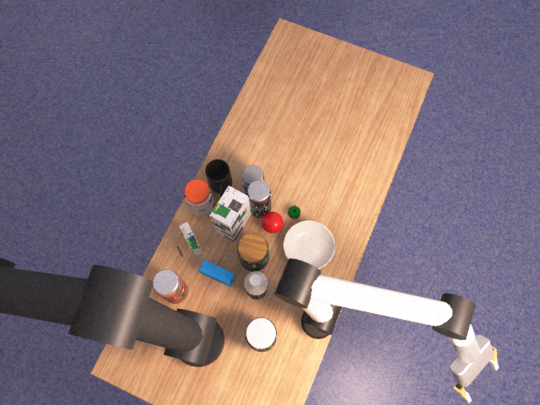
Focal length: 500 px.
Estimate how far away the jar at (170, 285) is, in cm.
128.0
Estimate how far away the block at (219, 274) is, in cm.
141.4
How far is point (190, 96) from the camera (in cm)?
251.8
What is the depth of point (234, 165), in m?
1.542
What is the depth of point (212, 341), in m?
1.328
